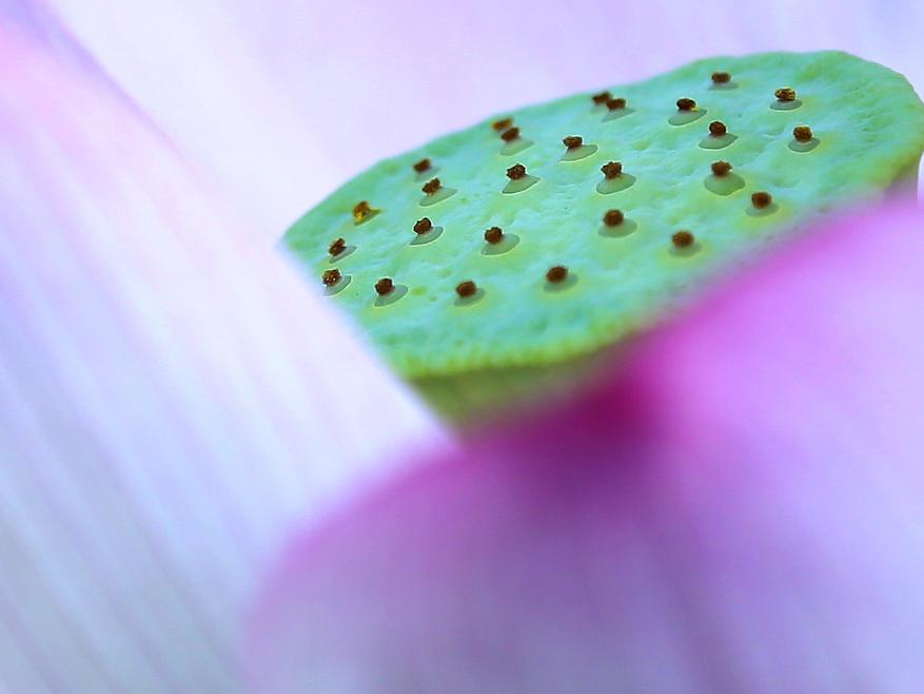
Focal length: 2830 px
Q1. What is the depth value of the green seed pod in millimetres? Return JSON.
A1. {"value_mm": 195}

